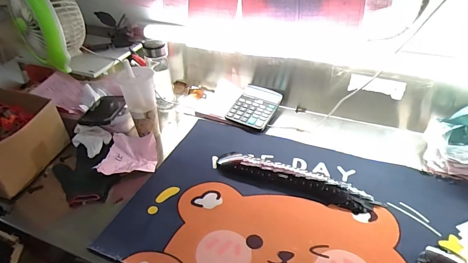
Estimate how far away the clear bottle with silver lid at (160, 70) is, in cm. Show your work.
Opposite edges: (153, 39), (164, 110)
Physical span ≈ 21.0 cm
Apparent span = sqrt((164 - 153)^2 + (110 - 39)^2) = 72 px
Focal length ≈ 310 px
Distance from the camera = focal length * physical span / apparent span = 310 * 21.0 / 72 = 90.4 cm
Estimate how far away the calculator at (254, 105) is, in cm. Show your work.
Opposite edges: (236, 99), (274, 114)
Physical span ≈ 11.8 cm
Apparent span = sqrt((274 - 236)^2 + (114 - 99)^2) = 41 px
Distance from the camera = focal length * physical span / apparent span = 310 * 11.8 / 41 = 89.2 cm
